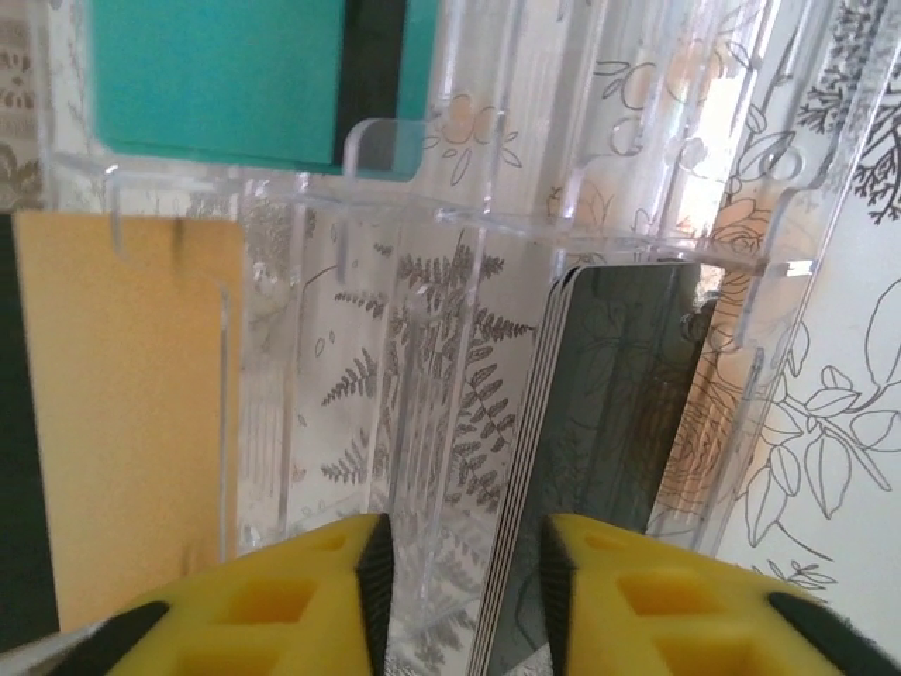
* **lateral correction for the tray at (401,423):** left
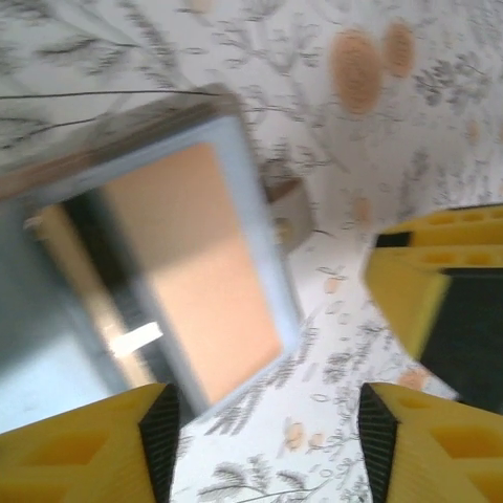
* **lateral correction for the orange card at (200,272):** left
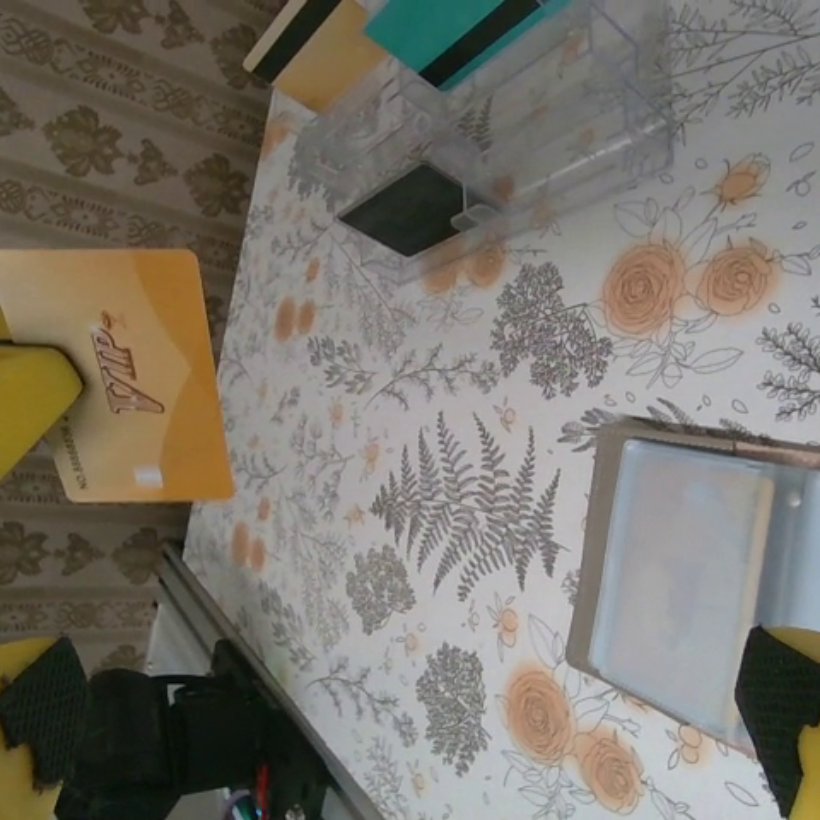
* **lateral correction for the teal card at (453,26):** right
